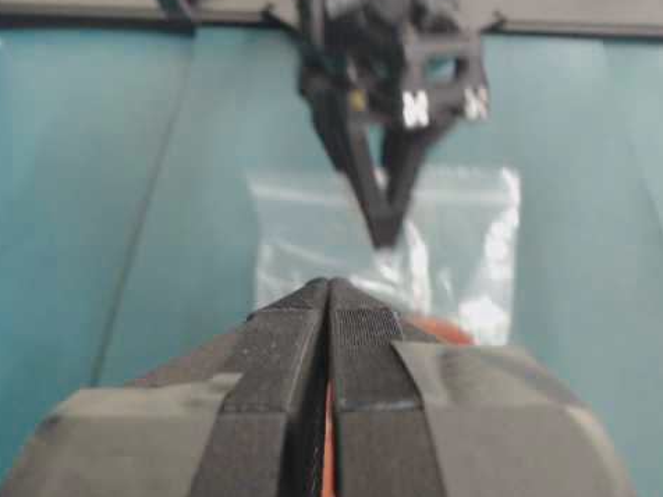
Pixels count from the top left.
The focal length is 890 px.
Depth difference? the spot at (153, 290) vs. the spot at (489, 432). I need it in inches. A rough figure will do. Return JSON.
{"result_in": 16}
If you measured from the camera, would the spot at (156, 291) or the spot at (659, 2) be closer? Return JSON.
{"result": "spot at (156, 291)"}
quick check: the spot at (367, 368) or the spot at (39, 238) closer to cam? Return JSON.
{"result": "spot at (367, 368)"}
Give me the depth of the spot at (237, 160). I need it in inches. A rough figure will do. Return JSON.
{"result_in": 23}
